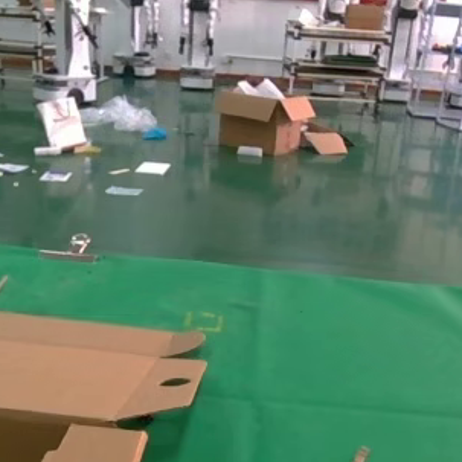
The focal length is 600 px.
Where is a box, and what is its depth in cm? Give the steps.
Position in the image: (266, 124)
Opposite edges: (219, 120), (300, 127)
Size in the image = sqrt((300 - 219)^2 + (127 - 120)^2) = 81 px
Real size ≈ 56.6 cm
Depth = focal length * real size / size in the image = 600 * 56.6 / 81 = 419.3 cm
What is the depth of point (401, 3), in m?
5.16
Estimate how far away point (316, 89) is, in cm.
564.0
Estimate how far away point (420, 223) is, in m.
3.15
